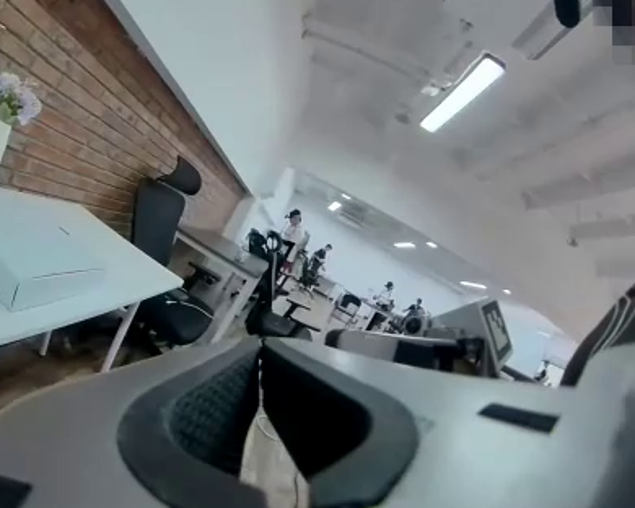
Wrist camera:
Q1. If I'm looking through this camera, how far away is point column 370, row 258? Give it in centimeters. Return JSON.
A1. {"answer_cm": 514.4}

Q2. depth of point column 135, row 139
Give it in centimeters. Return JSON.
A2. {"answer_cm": 86.8}

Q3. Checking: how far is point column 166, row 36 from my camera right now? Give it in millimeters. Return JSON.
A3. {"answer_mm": 561}

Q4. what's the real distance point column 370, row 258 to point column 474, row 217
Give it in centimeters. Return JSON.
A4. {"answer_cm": 210.0}

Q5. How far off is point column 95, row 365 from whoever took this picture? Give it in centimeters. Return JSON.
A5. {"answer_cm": 94.3}

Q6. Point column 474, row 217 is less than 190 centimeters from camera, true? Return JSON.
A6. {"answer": false}

